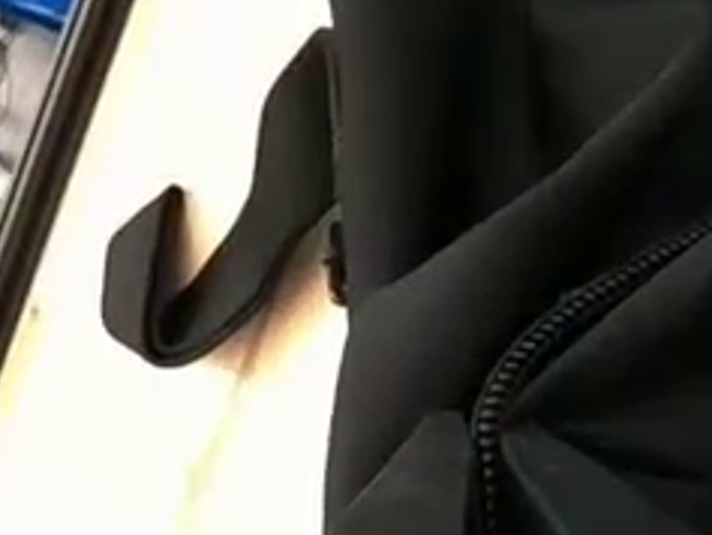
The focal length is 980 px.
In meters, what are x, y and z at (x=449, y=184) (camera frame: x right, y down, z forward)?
(0.019, -0.016, 0.193)

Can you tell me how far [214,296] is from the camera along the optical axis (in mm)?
365

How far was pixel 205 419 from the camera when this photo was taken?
369 mm

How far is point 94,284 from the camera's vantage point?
0.453 metres

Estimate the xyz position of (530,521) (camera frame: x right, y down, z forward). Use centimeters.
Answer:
(1.5, 2.2, 8.3)

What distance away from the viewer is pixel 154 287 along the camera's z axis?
38.9cm

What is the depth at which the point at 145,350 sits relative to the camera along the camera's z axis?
0.369 metres

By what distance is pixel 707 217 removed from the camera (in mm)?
152

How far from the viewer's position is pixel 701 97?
159 millimetres

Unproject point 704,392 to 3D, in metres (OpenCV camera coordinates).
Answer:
(0.051, 0.018, 0.140)

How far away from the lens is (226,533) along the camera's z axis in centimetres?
34.5

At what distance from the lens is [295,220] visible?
1.101 ft
